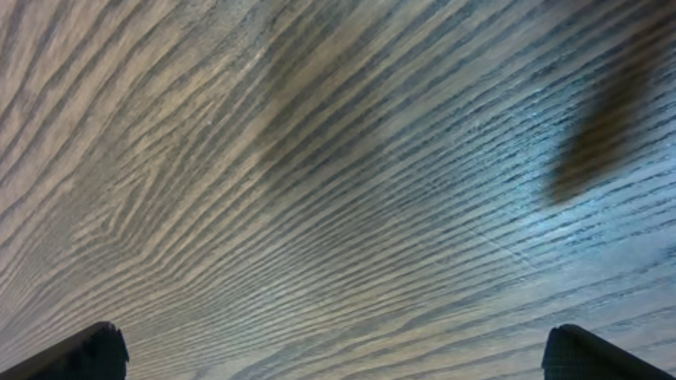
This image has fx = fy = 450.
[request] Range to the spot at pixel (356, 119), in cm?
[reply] The spot at pixel (356, 119) has a depth from the camera of 11.2 cm.
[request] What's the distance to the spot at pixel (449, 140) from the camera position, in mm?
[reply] Along the camera's viewing axis, the spot at pixel (449, 140) is 107 mm out.
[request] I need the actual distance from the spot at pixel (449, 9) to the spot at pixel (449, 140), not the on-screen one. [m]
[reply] The straight-line distance between the spot at pixel (449, 9) and the spot at pixel (449, 140) is 0.031 m.
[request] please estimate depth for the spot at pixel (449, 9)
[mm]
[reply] The distance between the lens and the spot at pixel (449, 9) is 88 mm.
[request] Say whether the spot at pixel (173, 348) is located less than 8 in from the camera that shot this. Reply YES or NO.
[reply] NO
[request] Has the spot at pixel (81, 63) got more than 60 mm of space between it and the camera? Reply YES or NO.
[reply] YES
